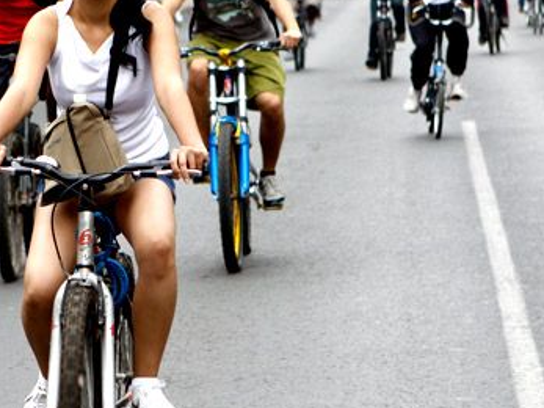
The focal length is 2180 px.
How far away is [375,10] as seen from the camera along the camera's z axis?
26.3 m

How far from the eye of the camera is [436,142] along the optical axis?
58.3ft

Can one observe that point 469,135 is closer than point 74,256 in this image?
No

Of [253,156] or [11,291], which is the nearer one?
[11,291]

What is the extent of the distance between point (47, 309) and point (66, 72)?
73cm

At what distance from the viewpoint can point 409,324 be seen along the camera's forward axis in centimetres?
921

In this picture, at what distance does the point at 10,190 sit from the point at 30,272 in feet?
15.5

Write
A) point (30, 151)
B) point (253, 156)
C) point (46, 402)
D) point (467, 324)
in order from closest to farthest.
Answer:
point (46, 402) → point (467, 324) → point (30, 151) → point (253, 156)

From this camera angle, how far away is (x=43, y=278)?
5.72 metres

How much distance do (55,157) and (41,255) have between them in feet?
0.91

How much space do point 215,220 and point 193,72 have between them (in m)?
1.96

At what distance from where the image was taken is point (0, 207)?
10.3 m

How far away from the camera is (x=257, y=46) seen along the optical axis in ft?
36.2

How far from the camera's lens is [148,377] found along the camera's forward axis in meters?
6.01

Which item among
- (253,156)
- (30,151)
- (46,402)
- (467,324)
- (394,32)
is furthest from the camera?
(394,32)

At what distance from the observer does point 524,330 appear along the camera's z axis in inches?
354

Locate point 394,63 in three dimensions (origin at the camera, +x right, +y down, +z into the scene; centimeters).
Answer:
(169, -195, 3025)

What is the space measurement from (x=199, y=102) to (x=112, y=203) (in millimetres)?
5351

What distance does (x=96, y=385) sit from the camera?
18.3 feet

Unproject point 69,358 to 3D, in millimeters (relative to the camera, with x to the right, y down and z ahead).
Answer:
(-492, 376, 5301)

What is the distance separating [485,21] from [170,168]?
84.3 feet

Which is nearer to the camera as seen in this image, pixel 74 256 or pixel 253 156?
pixel 74 256

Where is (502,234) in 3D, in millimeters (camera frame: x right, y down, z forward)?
(1268, 168, 12028)
